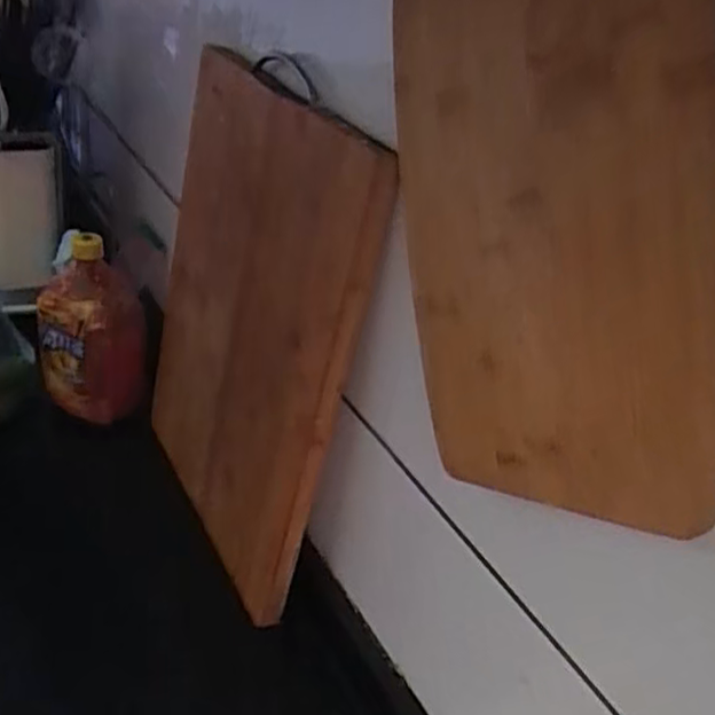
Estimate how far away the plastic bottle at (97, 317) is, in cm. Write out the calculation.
Endpoints: (91, 233), (91, 424)
True size ≈ 20.4 cm
Apparent size = 424 - 233 = 191 px
Focal length ≈ 800 px
Distance = focal length · true size / apparent size = 800 · 20.4 / 191 = 85.4 cm
